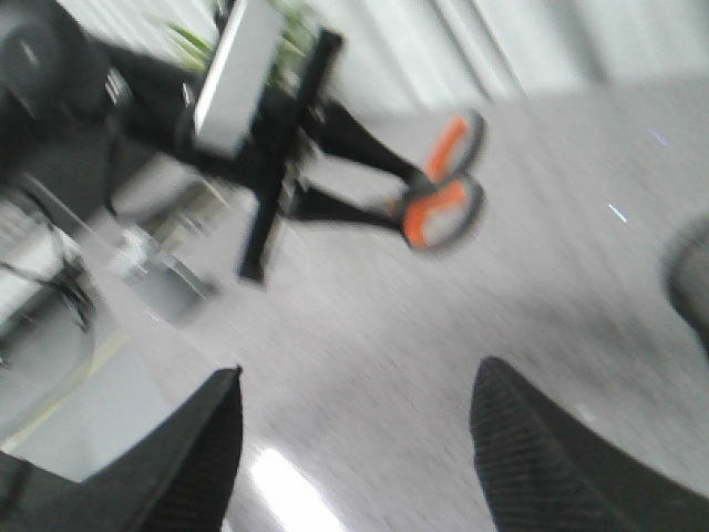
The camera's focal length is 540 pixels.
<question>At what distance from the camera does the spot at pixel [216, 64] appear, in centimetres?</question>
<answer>26.3 cm</answer>
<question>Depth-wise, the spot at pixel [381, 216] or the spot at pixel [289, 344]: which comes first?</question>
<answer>The spot at pixel [381, 216]</answer>
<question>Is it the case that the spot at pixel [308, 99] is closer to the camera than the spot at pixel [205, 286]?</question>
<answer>Yes</answer>
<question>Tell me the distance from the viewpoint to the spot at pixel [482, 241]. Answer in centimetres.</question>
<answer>57.5 cm</answer>
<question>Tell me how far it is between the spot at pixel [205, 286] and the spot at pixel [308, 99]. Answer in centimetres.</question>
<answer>63.1 cm</answer>
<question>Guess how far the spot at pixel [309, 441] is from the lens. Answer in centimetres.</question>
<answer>50.5 cm</answer>
